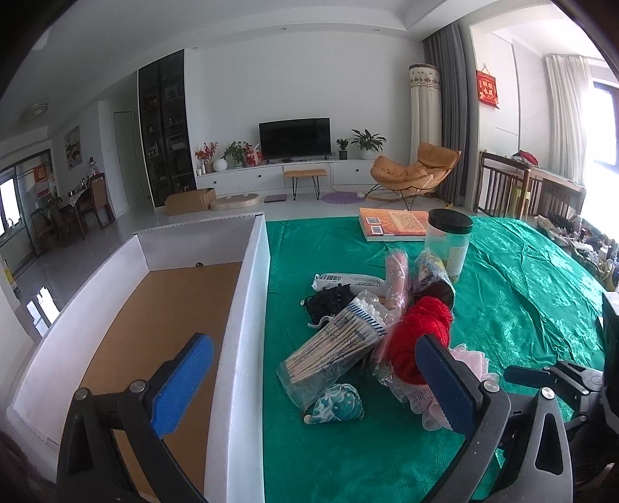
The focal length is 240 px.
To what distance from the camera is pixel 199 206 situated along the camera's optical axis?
2.527 m

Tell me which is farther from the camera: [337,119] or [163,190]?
[163,190]

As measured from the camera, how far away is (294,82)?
2242mm

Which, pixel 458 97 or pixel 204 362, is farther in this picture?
pixel 458 97

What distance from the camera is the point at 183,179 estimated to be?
2.734 m

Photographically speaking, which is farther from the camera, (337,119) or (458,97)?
(337,119)

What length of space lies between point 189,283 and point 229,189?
105.08 inches

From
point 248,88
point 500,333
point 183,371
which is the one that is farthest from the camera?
point 248,88

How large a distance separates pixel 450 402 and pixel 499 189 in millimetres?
2615

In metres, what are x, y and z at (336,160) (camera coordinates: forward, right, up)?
(2.642, 0.281, 1.257)

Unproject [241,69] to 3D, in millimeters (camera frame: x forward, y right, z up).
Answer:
(2093, -877, 2423)

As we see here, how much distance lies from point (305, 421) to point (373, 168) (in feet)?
7.443

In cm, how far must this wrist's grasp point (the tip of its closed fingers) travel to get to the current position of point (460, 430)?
9.3

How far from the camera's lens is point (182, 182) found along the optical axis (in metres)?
2.756

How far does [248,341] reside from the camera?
0.217 m

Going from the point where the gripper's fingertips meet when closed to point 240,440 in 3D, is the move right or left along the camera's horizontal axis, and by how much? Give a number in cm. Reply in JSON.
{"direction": "left", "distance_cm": 5.0}

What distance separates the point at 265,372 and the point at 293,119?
2.939 m

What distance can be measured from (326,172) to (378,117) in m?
0.995

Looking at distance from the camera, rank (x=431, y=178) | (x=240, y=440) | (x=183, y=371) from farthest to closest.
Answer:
1. (x=431, y=178)
2. (x=240, y=440)
3. (x=183, y=371)

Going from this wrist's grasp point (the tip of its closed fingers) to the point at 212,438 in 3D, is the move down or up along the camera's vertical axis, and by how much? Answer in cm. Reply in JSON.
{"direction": "down", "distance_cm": 7.2}

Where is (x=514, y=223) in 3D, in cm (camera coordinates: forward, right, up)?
(63.3, 74.3, 15.8)

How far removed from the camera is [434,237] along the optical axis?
0.364m

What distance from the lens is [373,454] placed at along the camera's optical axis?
16.8cm

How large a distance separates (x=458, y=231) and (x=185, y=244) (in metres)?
0.508

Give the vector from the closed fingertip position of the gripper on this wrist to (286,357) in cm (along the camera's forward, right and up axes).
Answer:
(15.1, -3.2, -7.9)

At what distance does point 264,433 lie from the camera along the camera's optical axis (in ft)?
0.637

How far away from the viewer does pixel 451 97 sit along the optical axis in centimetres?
184.3
